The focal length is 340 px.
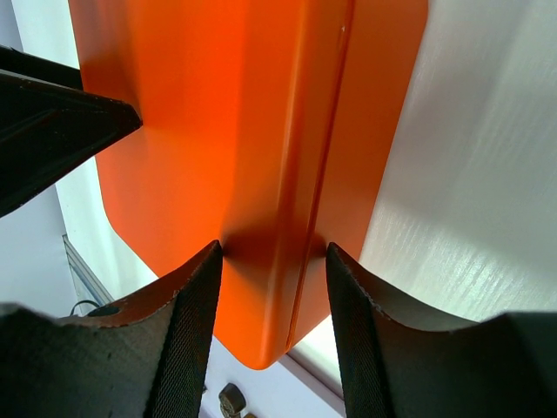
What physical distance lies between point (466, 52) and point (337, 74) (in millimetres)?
59

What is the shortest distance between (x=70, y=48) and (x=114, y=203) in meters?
0.257

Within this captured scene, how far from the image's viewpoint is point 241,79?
10.8 centimetres

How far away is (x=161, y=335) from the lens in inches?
3.00

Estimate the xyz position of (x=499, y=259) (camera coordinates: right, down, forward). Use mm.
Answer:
(89, 21, 136)

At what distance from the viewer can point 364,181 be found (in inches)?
5.67

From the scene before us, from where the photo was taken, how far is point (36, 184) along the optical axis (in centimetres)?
14.8

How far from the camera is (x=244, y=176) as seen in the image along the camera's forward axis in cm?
12.1

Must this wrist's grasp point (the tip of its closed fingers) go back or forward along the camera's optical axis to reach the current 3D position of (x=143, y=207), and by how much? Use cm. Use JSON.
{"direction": "forward", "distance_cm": 5.0}

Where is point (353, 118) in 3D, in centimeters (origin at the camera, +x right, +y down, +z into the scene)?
(2.5, -3.0, 11.5)

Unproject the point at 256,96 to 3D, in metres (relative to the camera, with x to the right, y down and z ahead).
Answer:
(-0.007, -0.035, 0.105)

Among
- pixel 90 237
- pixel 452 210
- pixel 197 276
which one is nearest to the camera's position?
pixel 197 276

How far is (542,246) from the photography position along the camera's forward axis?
12.5cm

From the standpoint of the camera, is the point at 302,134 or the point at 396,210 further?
the point at 396,210

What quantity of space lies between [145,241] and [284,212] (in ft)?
0.438

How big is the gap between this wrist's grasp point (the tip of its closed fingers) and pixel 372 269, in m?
0.063

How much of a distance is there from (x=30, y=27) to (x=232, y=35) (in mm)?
500

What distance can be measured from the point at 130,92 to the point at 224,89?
0.081 meters

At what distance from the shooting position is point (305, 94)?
0.309 ft

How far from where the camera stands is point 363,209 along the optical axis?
0.513 feet

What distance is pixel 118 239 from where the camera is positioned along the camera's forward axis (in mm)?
461

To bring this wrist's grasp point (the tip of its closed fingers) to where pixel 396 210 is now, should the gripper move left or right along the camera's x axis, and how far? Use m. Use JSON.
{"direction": "right", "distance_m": 0.058}

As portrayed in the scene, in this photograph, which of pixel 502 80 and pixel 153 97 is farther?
pixel 153 97

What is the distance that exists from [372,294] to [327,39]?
0.229 ft

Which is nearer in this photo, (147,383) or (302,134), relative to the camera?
(147,383)

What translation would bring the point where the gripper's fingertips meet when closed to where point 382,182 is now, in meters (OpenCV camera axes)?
(0.052, -0.030, 0.013)

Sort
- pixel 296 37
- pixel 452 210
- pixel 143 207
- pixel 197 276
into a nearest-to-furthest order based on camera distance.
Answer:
pixel 296 37
pixel 197 276
pixel 452 210
pixel 143 207
